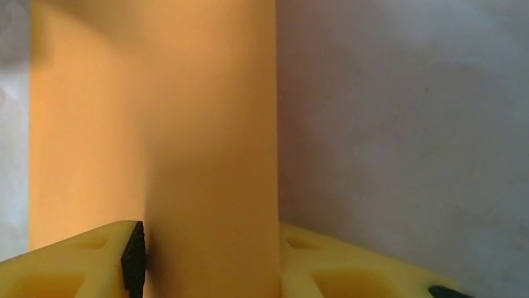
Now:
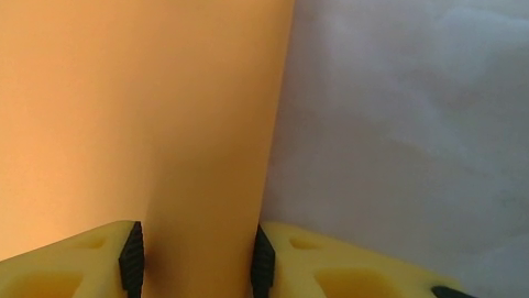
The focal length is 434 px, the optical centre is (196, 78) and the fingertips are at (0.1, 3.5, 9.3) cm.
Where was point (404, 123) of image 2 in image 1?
[454, 41]
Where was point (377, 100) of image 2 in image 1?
[419, 21]
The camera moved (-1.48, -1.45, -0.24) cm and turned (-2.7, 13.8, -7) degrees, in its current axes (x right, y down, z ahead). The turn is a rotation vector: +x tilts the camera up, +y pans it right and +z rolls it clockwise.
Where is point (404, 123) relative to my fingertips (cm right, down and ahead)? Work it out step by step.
Same point in image 1: (454, 41)
Lens distortion: small
With the camera's turn undone = (454, 41) rotated by (2.7, -13.8, 7) degrees = (332, 48)
Parallax in y = 48 − 123 = -75 px
Pixels from centre = 48 − 78 = -30 px
Depth = (focal length × move down − pixels from centre × move ahead) ÷ parallax = (434 × (-1.45) − (-30) × (-0.24)) ÷ (-75) = (-629.3 − 7.2) ÷ (-75) = -636.5 ÷ (-75) = 8.5 cm
Right of the camera = (x − centre x) × depth ÷ focal length = (404 − 196) × 8.5 ÷ 434 = 4.1 cm
Down from the camera = (y − centre y) × depth ÷ focal length = (123 − 78) × 8.5 ÷ 434 = 0.9 cm
Offset = (right, down, depth) − fingertips = (4.1, 0.9, 8.5) − (0.1, 3.5, 9.3) = (4.0, -2.6, -0.8) cm
Between the fingers? no
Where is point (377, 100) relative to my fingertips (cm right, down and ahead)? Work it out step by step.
Same point in image 1: (419, 21)
Lens distortion: small
With the camera's turn undone = (419, 21) rotated by (2.7, -13.8, 7) degrees = (306, 25)
Parallax in y = 25 − 100 = -75 px
Pixels from centre = 25 − 78 = -53 px
Depth = (focal length × move down − pixels from centre × move ahead) ÷ parallax = (434 × (-1.45) − (-53) × (-0.24)) ÷ (-75) = (-629.3 − 12.72) ÷ (-75) = -642.02 ÷ (-75) = 8.6 cm
Right of the camera = (x − centre x) × depth ÷ focal length = (377 − 196) × 8.6 ÷ 434 = 3.6 cm
Down from the camera = (y − centre y) × depth ÷ focal length = (100 − 78) × 8.6 ÷ 434 = 0.4 cm
Offset = (right, down, depth) − fingertips = (3.6, 0.4, 8.6) − (0.1, 3.5, 9.3) = (3.5, -3.1, -0.7) cm
Between the fingers? no
